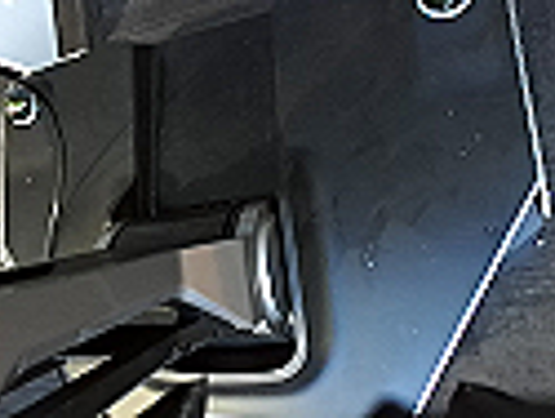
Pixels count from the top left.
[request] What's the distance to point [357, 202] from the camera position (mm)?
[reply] 390 mm.
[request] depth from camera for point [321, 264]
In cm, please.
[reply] 39.4 cm.
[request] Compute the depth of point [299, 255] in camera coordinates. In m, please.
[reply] 0.399 m.
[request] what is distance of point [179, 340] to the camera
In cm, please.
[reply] 25.8 cm.
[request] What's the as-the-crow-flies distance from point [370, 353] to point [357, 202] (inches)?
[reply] 5.8 in.
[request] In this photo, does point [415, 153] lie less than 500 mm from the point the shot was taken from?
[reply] Yes.
